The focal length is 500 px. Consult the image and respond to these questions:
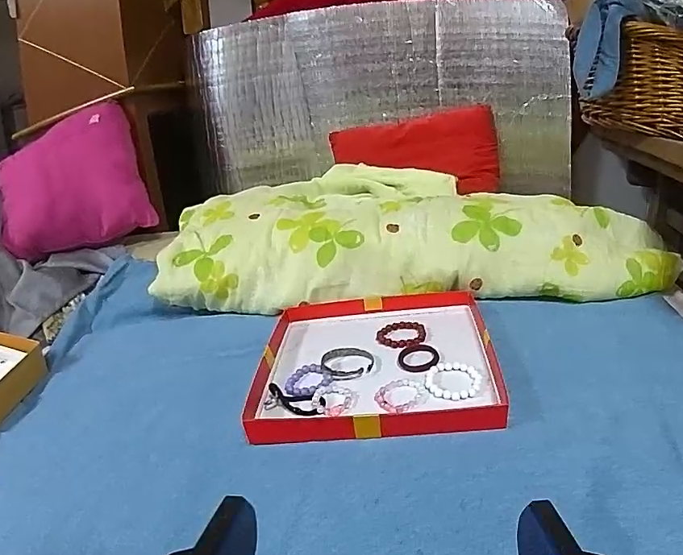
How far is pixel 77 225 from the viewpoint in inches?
39.80

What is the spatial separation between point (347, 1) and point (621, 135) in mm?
742

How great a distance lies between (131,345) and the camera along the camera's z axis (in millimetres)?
755

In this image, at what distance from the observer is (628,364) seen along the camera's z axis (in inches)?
20.63

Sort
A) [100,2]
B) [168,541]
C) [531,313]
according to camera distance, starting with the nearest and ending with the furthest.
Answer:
[168,541], [531,313], [100,2]

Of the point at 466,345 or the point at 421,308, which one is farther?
the point at 421,308

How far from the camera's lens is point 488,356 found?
21.68 inches

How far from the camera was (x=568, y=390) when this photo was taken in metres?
0.495

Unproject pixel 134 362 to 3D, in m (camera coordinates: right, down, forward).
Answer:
(-0.318, 0.117, 0.703)

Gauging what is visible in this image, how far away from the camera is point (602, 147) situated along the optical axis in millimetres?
1171

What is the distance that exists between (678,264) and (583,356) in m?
0.316

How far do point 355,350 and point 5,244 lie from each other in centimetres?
87.7

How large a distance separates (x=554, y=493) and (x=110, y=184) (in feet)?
3.480

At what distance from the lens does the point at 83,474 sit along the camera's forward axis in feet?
1.563

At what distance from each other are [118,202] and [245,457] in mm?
792

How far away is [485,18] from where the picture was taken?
108.9cm

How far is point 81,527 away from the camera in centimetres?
40.6

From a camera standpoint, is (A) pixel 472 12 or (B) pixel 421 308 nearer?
(B) pixel 421 308

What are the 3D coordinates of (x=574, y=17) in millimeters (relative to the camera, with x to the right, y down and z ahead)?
(477, -594, 888)

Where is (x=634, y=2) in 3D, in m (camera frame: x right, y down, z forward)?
(0.492, -0.526, 0.675)

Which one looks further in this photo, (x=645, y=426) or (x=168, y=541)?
(x=645, y=426)

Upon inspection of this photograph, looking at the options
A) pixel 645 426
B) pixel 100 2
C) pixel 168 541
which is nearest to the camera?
pixel 168 541

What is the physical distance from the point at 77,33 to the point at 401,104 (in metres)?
0.900
